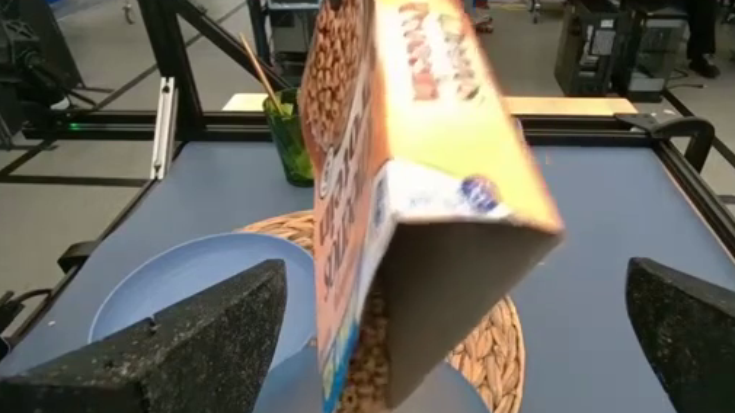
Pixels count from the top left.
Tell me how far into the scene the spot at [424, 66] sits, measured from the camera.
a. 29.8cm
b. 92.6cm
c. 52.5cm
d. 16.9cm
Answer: d. 16.9cm
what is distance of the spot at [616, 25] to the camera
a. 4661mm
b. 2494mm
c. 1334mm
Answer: b. 2494mm
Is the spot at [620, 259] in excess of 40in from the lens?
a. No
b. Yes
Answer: a. No
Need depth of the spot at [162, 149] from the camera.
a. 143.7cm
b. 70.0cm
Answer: b. 70.0cm
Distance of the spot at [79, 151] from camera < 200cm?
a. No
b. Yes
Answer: a. No
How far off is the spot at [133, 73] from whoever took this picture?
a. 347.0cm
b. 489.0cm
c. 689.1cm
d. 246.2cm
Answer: a. 347.0cm
